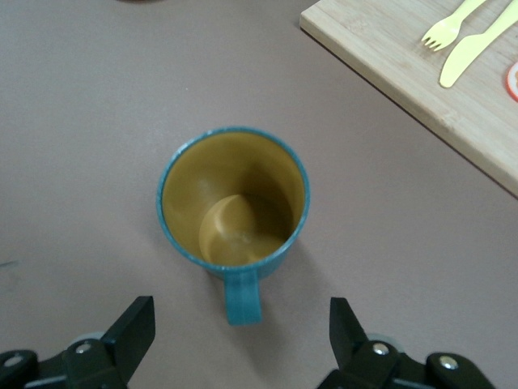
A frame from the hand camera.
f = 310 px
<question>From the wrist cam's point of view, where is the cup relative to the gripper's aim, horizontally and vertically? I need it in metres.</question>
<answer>0.014 m left, 0.056 m up</answer>
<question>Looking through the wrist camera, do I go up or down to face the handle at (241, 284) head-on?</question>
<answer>Up</answer>
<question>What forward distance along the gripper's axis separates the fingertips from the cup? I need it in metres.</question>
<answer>0.106 m</answer>
